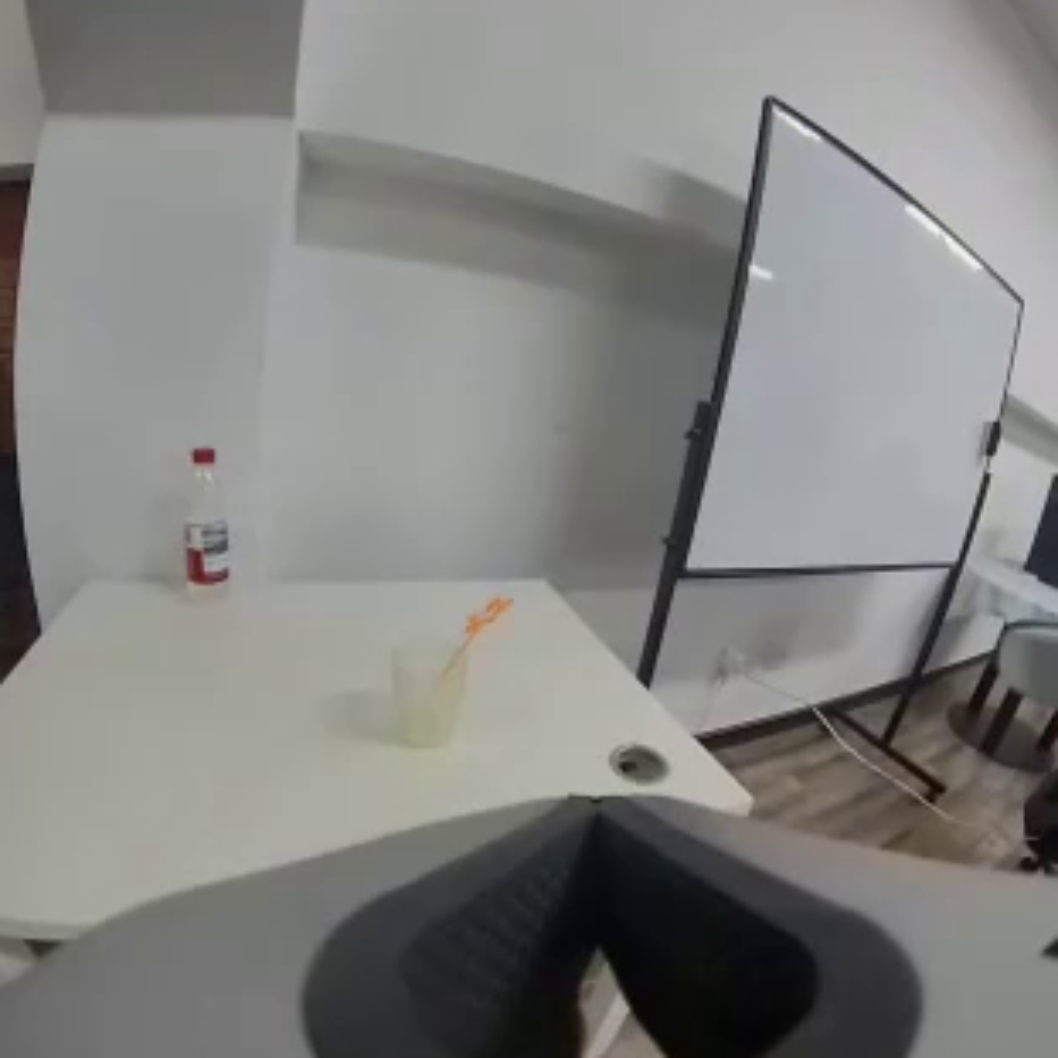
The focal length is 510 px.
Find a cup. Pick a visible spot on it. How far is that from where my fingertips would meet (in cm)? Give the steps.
Where the fingertips would meet: at (590, 786), depth ≈ 11.0 cm
Cup: at (423, 665), depth ≈ 51.1 cm
Forward = object depth - fingertip depth = 51.1 - 11.0 = 40.1 cm
Right of the fingertips ≈ -14.3 cm
Down from the fingertips ≈ 6.4 cm
Straight-line distance = √(forward² + right² + down²) = √(40.1² + (-14.3)² + 6.4²) = 43.1 cm
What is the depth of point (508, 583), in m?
0.914
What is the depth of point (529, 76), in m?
0.656
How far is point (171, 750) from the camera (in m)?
0.407
